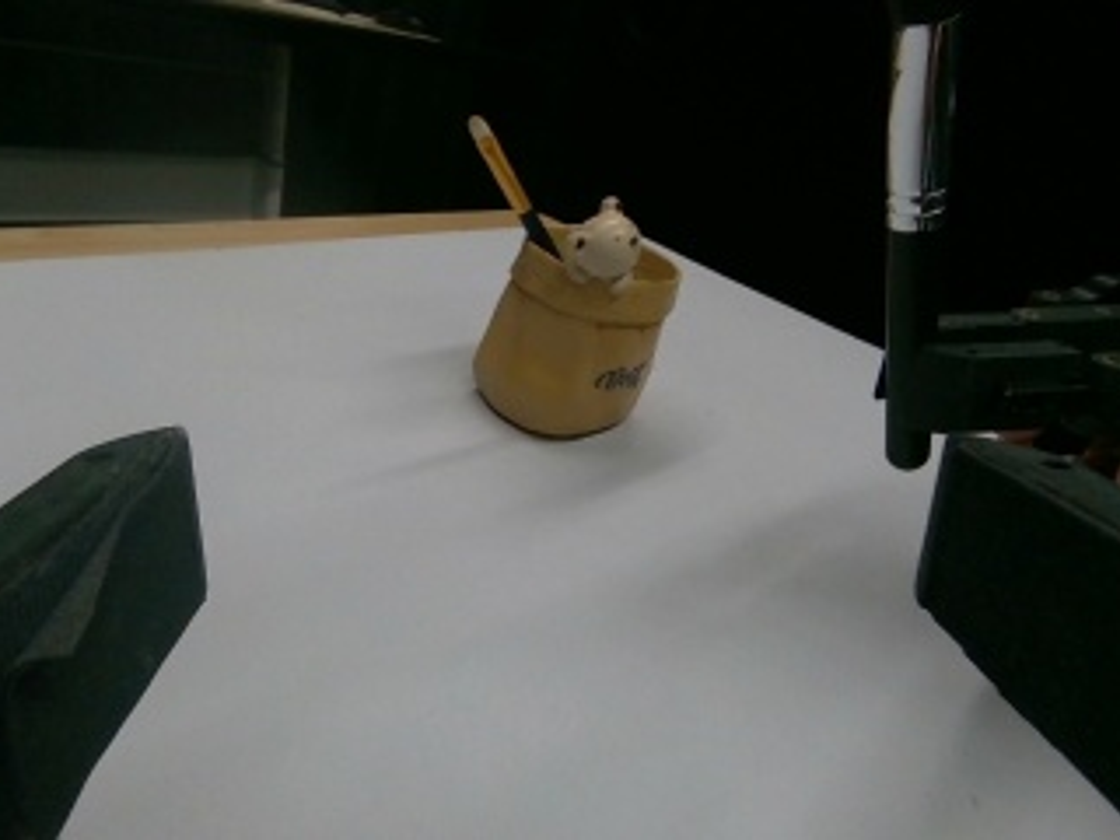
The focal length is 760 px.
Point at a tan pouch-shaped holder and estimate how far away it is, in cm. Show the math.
Location: (565, 348)
Endpoints: (499, 307), (651, 360)
Size in pixels = sqrt((651 - 499)**2 + (360 - 307)**2) = 161 px
Physical size ~ 7.2 cm
Distance from the camera = focal length * physical size / size in pixels = 760 * 7.2 / 161 = 34.0 cm
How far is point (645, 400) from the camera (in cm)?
40.3
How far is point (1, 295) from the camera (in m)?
0.347
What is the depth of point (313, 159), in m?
1.860
